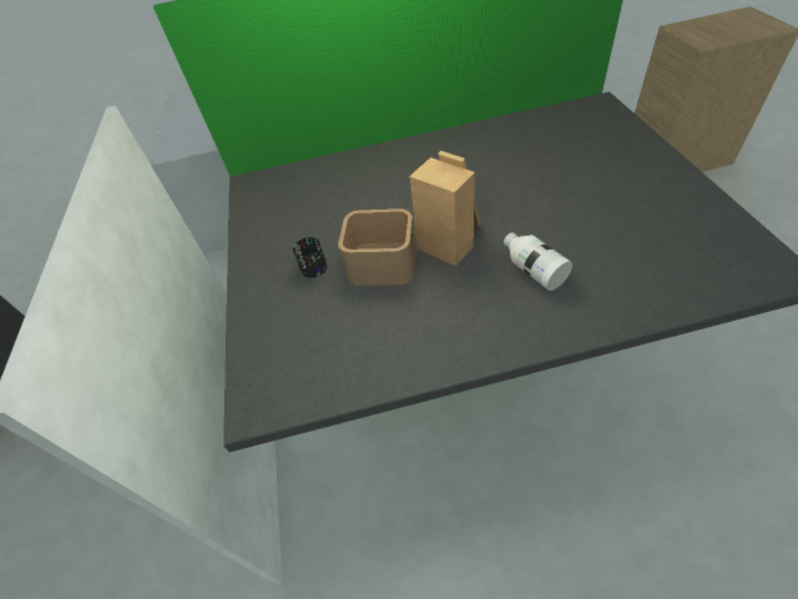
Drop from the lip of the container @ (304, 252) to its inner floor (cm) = 6.1
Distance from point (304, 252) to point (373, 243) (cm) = 14.9
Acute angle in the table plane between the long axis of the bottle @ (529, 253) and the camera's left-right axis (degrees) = 55
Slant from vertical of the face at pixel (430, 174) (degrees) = 90
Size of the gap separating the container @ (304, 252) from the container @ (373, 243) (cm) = 4.8
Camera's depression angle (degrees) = 50
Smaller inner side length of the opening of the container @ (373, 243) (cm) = 10.7
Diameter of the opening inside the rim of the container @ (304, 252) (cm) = 5.6
